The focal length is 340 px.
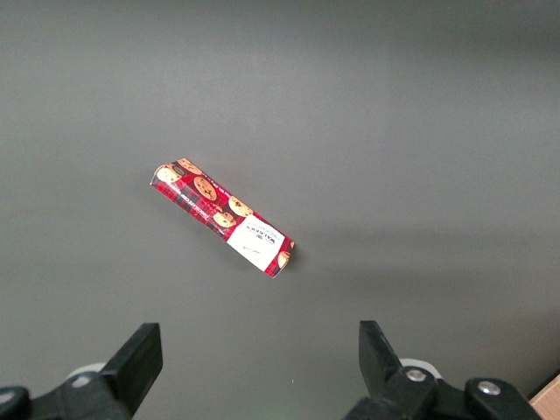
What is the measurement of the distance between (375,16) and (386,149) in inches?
7.74

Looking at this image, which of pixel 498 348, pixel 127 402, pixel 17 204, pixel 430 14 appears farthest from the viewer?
pixel 498 348

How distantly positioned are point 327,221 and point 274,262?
11.2 centimetres

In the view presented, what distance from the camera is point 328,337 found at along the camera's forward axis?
62.5 cm

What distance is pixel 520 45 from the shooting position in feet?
1.678

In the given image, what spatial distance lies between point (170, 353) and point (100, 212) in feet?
0.981

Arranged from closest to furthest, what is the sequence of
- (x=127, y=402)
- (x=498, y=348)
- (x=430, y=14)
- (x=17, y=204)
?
1. (x=127, y=402)
2. (x=430, y=14)
3. (x=17, y=204)
4. (x=498, y=348)

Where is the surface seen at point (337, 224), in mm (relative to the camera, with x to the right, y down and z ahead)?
(93, 17, 575)

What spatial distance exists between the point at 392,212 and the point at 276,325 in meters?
0.287

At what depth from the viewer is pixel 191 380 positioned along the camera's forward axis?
0.645 meters

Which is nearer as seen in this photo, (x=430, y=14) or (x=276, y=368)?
(x=430, y=14)

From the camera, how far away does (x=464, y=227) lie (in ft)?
1.889

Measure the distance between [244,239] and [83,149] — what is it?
301 mm

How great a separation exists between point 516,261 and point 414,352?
25.2 cm

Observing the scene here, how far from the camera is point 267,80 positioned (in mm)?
523

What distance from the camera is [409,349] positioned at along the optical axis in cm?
65.8

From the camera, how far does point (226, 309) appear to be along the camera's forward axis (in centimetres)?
60.8

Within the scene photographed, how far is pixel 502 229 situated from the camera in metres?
0.578

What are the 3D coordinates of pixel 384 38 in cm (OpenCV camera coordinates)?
(15.4, -26.5, 50.8)

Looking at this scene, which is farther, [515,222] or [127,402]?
[515,222]

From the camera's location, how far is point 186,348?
627mm

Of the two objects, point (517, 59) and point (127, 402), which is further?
point (517, 59)

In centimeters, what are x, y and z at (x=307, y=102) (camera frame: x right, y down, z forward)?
(3.9, -17.5, 53.0)
